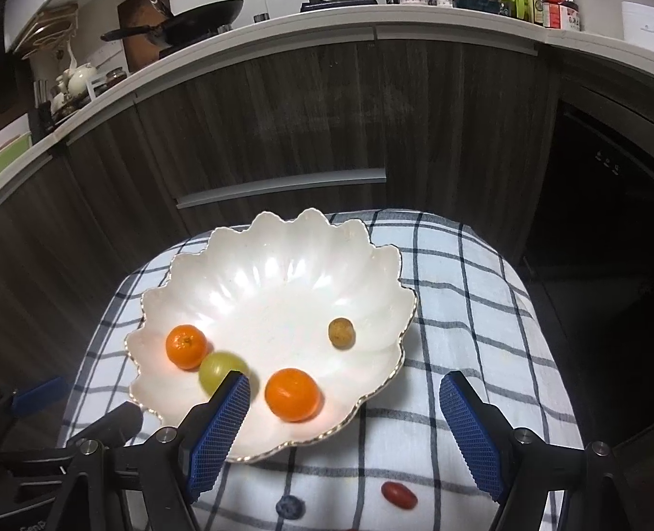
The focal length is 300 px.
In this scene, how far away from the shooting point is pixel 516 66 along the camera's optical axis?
1.435 feet

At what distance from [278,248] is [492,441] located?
12.91 inches

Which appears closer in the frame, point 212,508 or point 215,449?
point 215,449

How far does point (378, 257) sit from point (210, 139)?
1.886ft

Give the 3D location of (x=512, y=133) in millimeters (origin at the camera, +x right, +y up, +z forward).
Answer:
(422, 320, 549)

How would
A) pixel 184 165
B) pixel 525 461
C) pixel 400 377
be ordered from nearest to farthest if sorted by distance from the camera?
pixel 525 461, pixel 400 377, pixel 184 165

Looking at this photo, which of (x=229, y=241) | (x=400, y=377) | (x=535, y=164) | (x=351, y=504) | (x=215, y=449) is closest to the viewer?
(x=215, y=449)

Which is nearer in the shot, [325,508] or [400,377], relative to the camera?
[325,508]

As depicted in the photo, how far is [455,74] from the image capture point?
487 millimetres

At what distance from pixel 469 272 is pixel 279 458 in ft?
0.928

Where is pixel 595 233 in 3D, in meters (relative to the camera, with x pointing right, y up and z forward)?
(0.509, 0.077, 0.395)

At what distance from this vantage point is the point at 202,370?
0.791 ft

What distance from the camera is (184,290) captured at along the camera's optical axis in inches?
12.99

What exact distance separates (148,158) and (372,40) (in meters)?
0.628

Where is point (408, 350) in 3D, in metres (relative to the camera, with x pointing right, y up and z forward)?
(0.078, -0.081, 0.267)

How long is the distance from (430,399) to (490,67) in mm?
641

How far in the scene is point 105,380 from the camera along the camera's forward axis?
0.287m

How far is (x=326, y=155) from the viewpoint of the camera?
0.666 m

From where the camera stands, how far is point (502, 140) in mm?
567

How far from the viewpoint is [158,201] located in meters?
0.775

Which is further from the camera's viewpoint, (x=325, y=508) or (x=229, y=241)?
(x=229, y=241)

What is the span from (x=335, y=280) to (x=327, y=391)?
5.12 inches

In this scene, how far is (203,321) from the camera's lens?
329 millimetres
